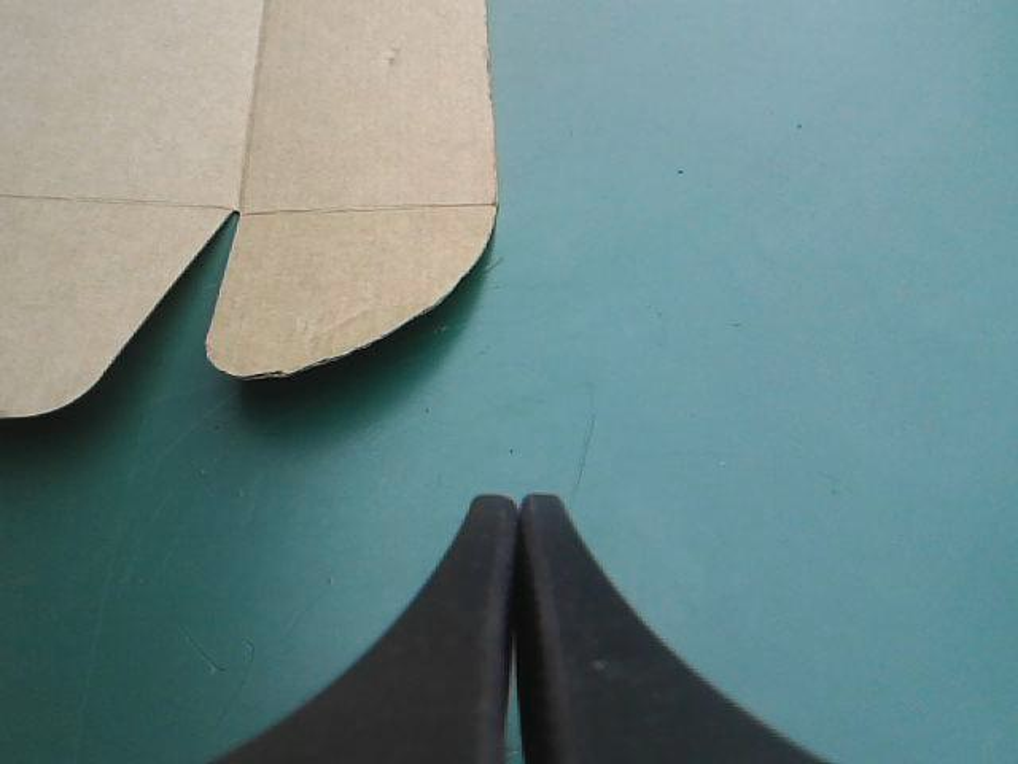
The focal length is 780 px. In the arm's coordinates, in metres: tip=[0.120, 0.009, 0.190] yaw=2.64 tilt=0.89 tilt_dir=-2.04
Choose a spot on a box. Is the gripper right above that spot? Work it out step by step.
Box: at (352, 285)
Going straight down, the gripper lands at: (518, 666)
Error right in the picture ~ -0.060 m
Error up in the picture ~ 0.122 m
Picture right, in the arm's axes = (cos(yaw), sin(yaw)) = (cos(2.64), sin(2.64)) = (-0.877, 0.481)
Picture up, in the arm's axes = (-sin(yaw), cos(yaw)) = (-0.481, -0.877)
Move = error right * picture right + error up * picture up = -0.060 * (-0.877, 0.481) + 0.122 * (-0.481, -0.877) = (-0.006, -0.136) m
Goal = tip + move = (0.120, 0.009) + (-0.006, -0.136) = (0.114, -0.127) m
Length of the move = sqrt((-0.006)**2 + (-0.136)**2) = 0.136 m
Lined up (within 0.02 m)? 0.136 >= 0.02, so no
